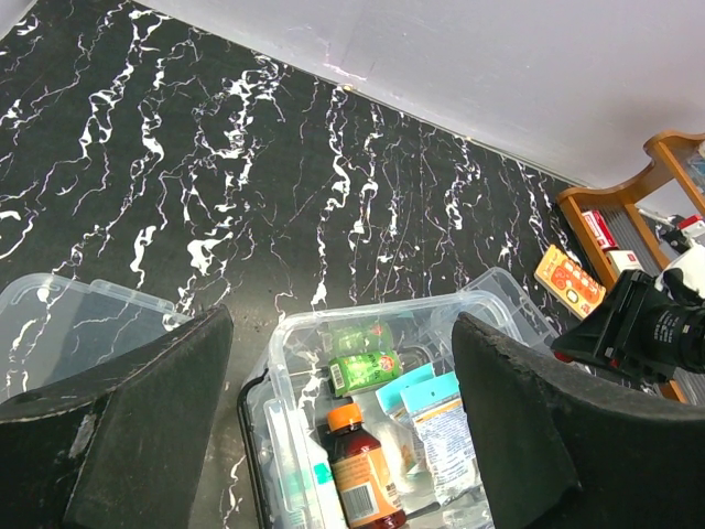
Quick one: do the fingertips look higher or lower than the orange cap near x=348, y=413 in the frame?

Higher

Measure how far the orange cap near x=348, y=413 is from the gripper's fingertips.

Approximately 23.7 cm

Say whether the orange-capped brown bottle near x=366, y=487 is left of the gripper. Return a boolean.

False

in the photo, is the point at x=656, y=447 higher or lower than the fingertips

Lower

